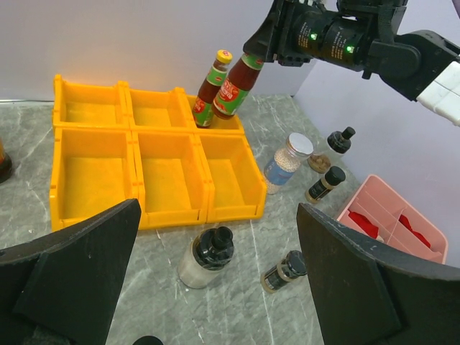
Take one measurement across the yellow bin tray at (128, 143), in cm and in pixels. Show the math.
Real size ≈ 35.8 cm
Opposite edges: (54, 153), (254, 160)
Size in the image = sqrt((254 - 54)^2 + (160 - 153)^2) = 200 px
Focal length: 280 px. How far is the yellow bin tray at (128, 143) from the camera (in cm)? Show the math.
Depth = focal length * real size / size in the image = 280 * 35.8 / 200 = 50.1 cm
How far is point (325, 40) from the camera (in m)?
0.362
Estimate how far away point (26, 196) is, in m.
0.453
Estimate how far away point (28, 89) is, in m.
0.558
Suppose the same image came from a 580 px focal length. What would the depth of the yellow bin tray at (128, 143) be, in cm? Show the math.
Depth = focal length * real size / size in the image = 580 * 35.8 / 200 = 103.8 cm
